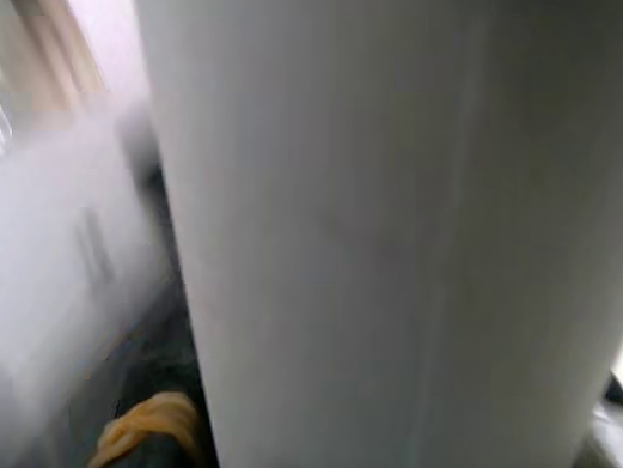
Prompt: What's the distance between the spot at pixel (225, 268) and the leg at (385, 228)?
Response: Approximately 0.7 inches.

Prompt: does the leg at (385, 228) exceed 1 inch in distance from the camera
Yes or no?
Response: Yes.

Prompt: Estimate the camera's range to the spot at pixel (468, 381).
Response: Approximately 2.0 inches.

